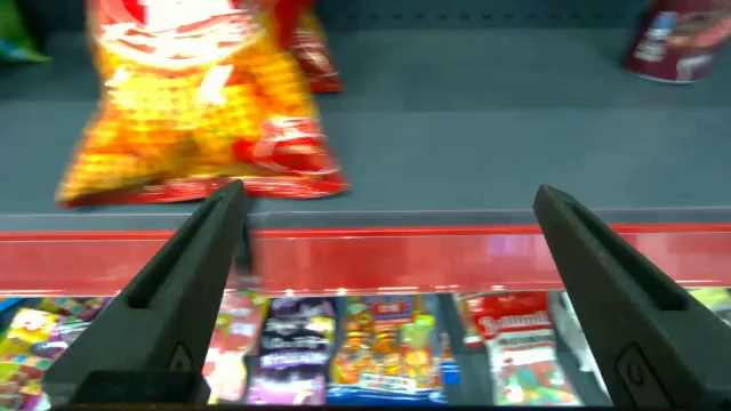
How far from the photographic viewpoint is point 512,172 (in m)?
0.233

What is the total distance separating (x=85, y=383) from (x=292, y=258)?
14.2cm

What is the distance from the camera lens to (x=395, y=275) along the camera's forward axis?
0.684ft

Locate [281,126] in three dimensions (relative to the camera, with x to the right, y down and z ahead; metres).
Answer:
(-0.045, -0.046, 0.198)

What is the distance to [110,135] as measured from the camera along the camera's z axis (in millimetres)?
186

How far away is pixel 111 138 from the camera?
0.610 ft

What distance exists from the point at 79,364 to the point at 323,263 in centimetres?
14.1

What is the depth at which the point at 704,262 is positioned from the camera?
0.702 feet

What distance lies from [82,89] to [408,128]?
270mm

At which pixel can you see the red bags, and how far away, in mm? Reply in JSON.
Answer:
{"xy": [193, 114], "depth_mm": 184}

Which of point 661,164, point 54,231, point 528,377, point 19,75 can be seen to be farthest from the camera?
point 528,377

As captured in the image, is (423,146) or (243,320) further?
(243,320)

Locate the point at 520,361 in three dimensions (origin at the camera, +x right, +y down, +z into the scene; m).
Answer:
(0.209, 0.202, 0.518)

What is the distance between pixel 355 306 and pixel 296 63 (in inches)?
14.60

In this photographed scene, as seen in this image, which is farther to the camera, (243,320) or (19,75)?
(243,320)

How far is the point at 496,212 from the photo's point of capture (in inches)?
8.14

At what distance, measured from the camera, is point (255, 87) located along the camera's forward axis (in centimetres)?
19.2

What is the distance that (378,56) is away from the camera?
0.354 metres
